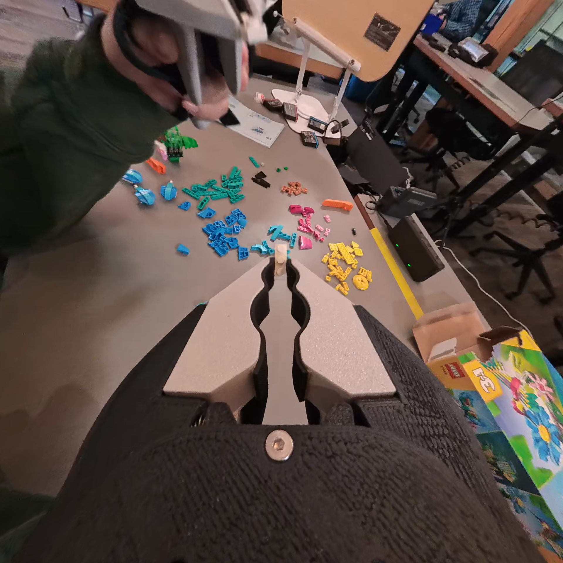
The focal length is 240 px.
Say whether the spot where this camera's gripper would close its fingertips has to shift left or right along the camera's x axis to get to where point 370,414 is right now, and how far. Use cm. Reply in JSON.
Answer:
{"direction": "right", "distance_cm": 2.3}

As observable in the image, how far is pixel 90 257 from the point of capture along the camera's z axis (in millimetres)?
314

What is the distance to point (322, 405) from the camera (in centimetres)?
7.4

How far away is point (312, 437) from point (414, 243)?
1.649 ft

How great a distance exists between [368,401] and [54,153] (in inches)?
11.92

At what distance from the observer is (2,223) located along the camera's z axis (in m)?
0.227

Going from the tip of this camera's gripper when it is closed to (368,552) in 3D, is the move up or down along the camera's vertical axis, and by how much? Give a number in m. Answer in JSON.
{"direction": "down", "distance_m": 0.057}

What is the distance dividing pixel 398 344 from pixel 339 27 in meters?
0.770

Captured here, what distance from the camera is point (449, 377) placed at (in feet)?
1.139

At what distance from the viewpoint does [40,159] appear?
0.678ft

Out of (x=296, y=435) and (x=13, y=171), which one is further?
(x=13, y=171)

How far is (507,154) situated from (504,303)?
0.991 metres

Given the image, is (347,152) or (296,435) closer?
(296,435)

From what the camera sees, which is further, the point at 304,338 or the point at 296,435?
the point at 304,338

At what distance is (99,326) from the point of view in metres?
0.277

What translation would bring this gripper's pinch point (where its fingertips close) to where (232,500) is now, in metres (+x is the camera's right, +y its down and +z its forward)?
(-0.009, 0.053, -0.111)

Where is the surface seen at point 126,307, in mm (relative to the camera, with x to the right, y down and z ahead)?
(-194, 32, 297)

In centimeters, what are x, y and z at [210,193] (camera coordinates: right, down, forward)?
(-13.0, -16.0, 43.1)

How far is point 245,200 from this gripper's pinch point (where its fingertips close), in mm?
339

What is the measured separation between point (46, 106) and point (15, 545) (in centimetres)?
33.4

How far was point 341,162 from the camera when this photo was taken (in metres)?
0.725

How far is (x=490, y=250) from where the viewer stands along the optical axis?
1.789m

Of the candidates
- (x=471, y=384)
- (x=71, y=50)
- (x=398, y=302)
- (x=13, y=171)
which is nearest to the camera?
(x=71, y=50)

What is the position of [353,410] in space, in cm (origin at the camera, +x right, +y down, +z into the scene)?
(1.9, 3.3, 6.1)

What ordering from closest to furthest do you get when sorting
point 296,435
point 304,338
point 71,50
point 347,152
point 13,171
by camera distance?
point 296,435
point 304,338
point 71,50
point 13,171
point 347,152

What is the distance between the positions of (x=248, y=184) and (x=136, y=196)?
20.3 centimetres

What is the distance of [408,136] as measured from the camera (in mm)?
2789
